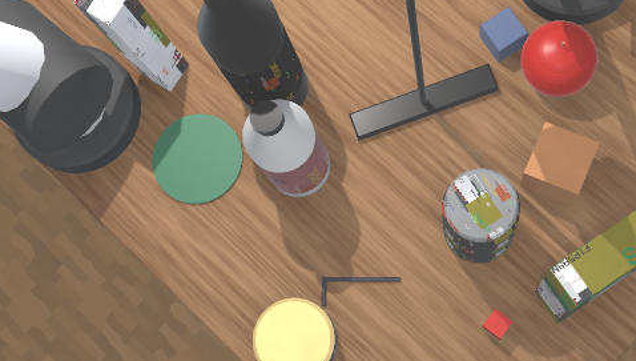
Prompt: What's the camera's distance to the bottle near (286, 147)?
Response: The bottle near (286, 147) sits about 35.9 inches away.

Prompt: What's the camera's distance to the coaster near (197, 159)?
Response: The coaster near (197, 159) sits about 42.3 inches away.

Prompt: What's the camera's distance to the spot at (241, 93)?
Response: The spot at (241, 93) sits about 39.6 inches away.

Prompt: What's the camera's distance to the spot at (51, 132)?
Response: The spot at (51, 132) sits about 38.1 inches away.

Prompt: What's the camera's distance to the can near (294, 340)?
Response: The can near (294, 340) sits about 38.7 inches away.

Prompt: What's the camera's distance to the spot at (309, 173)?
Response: The spot at (309, 173) sits about 38.8 inches away.

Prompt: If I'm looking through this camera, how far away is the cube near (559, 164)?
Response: It's 37.9 inches away.

